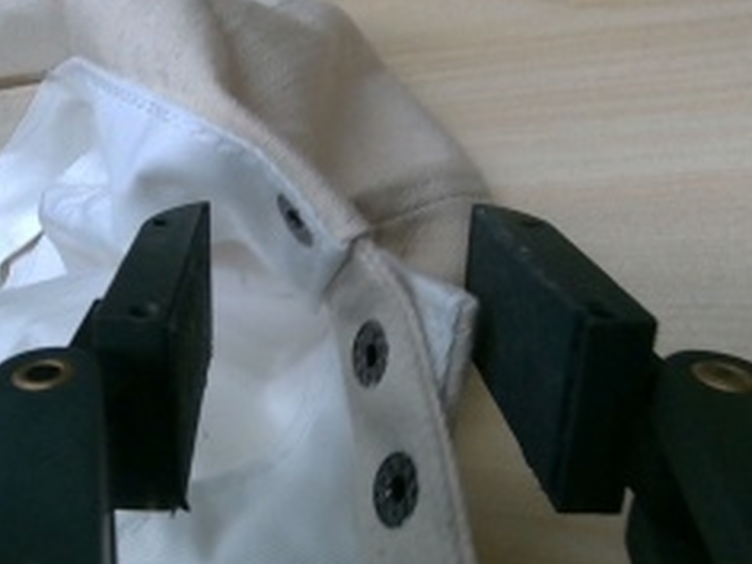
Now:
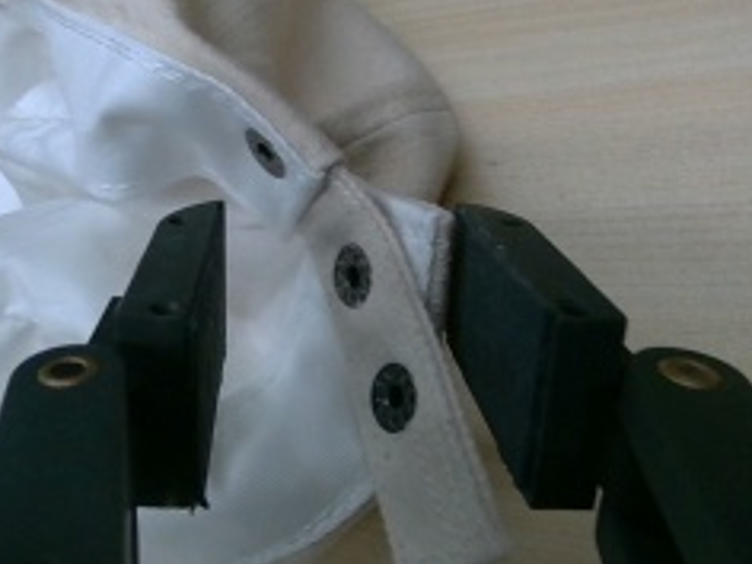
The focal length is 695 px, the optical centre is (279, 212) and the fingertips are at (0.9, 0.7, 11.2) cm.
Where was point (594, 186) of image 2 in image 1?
[635, 281]
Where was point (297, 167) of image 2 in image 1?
[323, 236]
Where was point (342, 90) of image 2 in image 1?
[382, 167]
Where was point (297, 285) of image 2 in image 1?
[318, 358]
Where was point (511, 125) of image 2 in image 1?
[551, 213]
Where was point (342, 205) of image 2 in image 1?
[365, 279]
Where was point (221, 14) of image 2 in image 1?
[260, 84]
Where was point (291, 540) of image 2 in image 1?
out of view
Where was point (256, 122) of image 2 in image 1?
[286, 189]
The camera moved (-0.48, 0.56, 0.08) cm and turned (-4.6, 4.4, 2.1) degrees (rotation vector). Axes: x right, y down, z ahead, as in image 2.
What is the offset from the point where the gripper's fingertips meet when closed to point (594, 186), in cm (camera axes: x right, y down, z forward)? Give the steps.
In image 1: (635, 281)
Lens distortion: small
Without the rotation = (635, 281) rotated by (4.6, -4.4, -2.1) degrees = (570, 212)
Disparity in y = 212 - 186 = 26 px
Pixels from centre = 212 - 212 = 0 px
Depth = (focal length × move down - pixels from centre × move ahead) / disparity = (695 × 0.56 - 0 × 0.08) / 26 = (389.2 - 0) / 26 = 389.2 / 26 = 15.0 cm
Right of the camera = (x - centre x) × depth / focal length = (594 - 279) × 15.0 / 695 = 6.8 cm
Down from the camera = (y - centre y) × depth / focal length = (186 - 212) × 15.0 / 695 = -0.6 cm
Offset = (right, down, depth) - fingertips = (6.8, -0.6, 15.0) - (0.9, 0.7, 11.2) = (5.9, -1.3, 3.8) cm
Is that point where the fingertips would close? no
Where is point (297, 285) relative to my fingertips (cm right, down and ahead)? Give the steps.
In image 1: (318, 358)
Lens distortion: small
Without the rotation = (318, 358) rotated by (4.6, -4.4, -2.1) degrees = (269, 300)
Disparity in x = 269 - 297 = -28 px
Pixels from centre = 269 - 279 = -10 px
Depth = (focal length × move right - pixels from centre × move ahead) / disparity = (695 × (-0.48) - (-10) × 0.08) / (-28) = (-333.6 - (-0.8)) / (-28) = -332.8 / (-28) = 11.9 cm
Right of the camera = (x - centre x) × depth / focal length = (297 - 279) × 11.9 / 695 = 0.3 cm
Down from the camera = (y - centre y) × depth / focal length = (285 - 212) × 11.9 / 695 = 1.2 cm
Offset = (right, down, depth) - fingertips = (0.3, 1.2, 11.9) - (0.9, 0.7, 11.2) = (-0.6, 0.5, 0.7) cm
Is that point where the fingertips would close? yes
